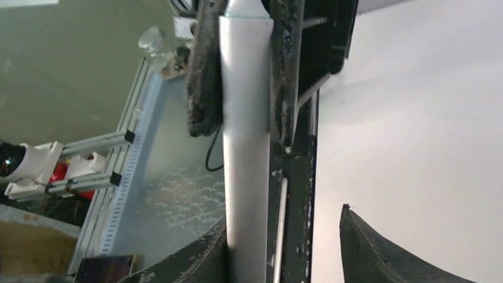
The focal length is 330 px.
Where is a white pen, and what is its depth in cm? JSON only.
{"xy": [245, 21], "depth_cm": 7.5}
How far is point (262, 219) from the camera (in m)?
0.101
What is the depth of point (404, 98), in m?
0.578
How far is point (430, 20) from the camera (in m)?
0.629
